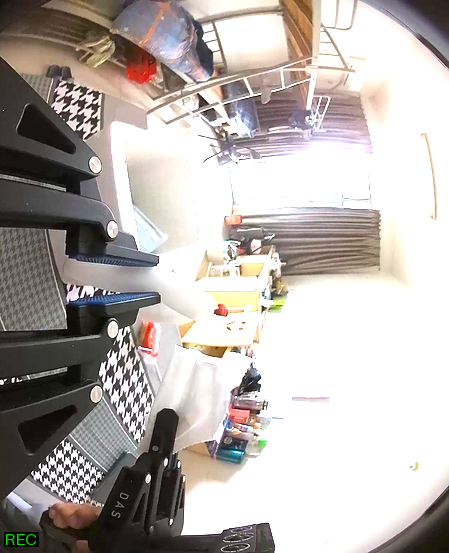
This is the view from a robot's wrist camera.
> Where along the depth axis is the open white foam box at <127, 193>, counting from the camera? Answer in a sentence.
Relative to the camera, the open white foam box at <127, 193> sits at a depth of 0.17 meters.
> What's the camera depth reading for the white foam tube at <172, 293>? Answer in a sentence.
The camera's distance to the white foam tube at <172, 293> comes out to 0.13 meters.
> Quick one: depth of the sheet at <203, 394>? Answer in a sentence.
The camera is separated from the sheet at <203, 394> by 0.14 meters.
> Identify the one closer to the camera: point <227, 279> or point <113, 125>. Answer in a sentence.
Measured from the camera, the closer of point <227, 279> and point <113, 125> is point <113, 125>.
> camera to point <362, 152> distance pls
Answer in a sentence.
Looking through the camera, point <362, 152> is about 2.31 meters away.
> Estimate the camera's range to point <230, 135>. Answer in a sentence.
The distance from the camera to point <230, 135> is 2.53 meters.
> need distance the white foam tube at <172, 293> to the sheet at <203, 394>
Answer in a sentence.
The sheet at <203, 394> lies at a distance from the white foam tube at <172, 293> of about 0.08 meters.
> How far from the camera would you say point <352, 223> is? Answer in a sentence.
Measured from the camera, point <352, 223> is 2.82 meters away.
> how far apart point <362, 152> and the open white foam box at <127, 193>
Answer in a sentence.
Measured point to point, point <362, 152> and the open white foam box at <127, 193> are 3.88 meters apart.
